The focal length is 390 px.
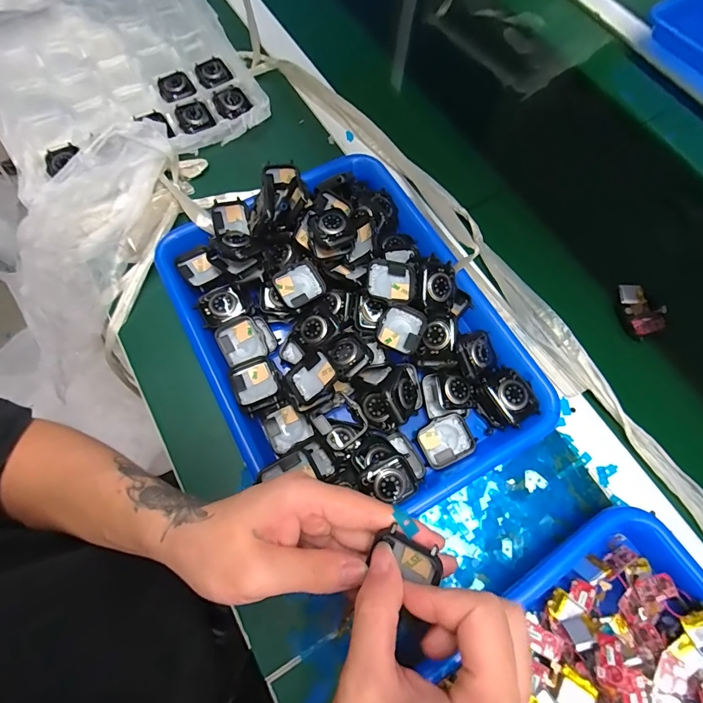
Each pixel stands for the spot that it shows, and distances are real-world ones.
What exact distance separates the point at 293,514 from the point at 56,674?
0.173 m

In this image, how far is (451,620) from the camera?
172 mm

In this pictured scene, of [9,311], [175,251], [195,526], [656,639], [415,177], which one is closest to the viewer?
[195,526]

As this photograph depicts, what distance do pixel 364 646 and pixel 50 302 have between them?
41.2cm

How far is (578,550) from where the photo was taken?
10.99 inches

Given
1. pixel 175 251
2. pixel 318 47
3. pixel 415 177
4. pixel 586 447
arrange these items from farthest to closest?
1. pixel 318 47
2. pixel 415 177
3. pixel 175 251
4. pixel 586 447

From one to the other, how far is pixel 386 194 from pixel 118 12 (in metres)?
0.439

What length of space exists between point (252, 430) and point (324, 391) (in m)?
0.072

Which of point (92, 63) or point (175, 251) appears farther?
point (92, 63)

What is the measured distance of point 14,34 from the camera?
466 mm

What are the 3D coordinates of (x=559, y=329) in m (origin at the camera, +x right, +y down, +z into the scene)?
(0.188, -0.020, 0.350)

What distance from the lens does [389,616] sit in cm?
17.9

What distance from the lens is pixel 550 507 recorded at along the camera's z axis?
0.319m

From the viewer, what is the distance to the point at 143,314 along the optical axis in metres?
0.382

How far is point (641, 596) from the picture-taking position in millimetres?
272

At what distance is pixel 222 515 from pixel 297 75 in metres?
0.504

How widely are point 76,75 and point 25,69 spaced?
0.188ft

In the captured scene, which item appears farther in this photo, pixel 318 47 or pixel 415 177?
pixel 318 47

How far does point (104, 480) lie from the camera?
10.12 inches

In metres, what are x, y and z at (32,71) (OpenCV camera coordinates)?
(-0.376, -0.331, 0.456)

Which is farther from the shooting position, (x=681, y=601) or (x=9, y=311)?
(x=9, y=311)

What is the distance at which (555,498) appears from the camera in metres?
0.320

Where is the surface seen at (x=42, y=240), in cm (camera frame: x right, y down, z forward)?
(-29.9, -10.7, 37.4)
